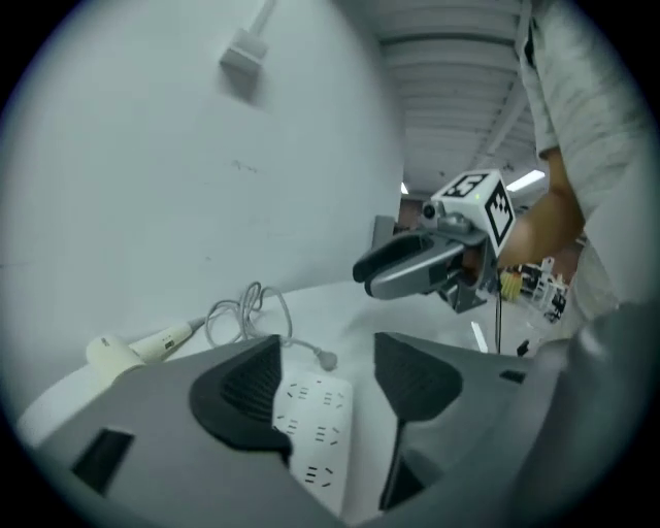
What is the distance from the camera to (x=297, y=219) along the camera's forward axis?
452 mm

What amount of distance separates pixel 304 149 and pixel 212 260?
390mm

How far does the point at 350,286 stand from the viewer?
533mm

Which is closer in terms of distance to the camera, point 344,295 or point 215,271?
point 215,271

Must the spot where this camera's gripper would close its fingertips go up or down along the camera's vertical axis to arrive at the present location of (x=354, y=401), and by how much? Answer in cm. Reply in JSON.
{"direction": "down", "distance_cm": 13.1}

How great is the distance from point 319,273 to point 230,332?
1.327 feet

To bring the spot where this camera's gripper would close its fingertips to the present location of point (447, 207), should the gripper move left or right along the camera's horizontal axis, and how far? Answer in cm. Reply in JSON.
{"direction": "right", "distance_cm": 13.6}

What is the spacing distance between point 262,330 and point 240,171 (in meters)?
0.329

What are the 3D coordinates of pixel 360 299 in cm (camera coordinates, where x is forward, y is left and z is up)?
(44.9, -9.0, -11.0)

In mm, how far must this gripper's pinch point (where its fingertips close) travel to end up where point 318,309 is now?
277

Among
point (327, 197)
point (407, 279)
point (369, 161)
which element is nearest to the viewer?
point (407, 279)

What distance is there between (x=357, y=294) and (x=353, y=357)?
24.9cm

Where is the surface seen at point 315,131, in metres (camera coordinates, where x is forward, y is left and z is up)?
(0.408, 0.048, 0.417)

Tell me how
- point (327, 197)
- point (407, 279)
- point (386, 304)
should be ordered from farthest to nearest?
point (327, 197) → point (386, 304) → point (407, 279)

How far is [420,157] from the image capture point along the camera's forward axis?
8.577 ft

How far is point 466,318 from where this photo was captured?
36.1cm

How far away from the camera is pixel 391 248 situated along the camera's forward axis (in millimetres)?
182

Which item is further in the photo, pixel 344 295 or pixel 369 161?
pixel 369 161

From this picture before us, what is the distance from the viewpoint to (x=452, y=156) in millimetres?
2223

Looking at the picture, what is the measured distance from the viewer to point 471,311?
0.395 metres

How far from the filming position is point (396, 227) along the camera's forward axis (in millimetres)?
1077

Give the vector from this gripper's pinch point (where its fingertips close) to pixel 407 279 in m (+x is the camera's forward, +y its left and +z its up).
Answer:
(0.025, -0.064, 0.037)

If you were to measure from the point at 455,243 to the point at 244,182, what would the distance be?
37.9 centimetres

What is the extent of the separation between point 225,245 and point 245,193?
0.399 ft

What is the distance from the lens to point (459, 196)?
143 millimetres

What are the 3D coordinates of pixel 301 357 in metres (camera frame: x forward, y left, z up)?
(0.231, 0.047, -0.157)
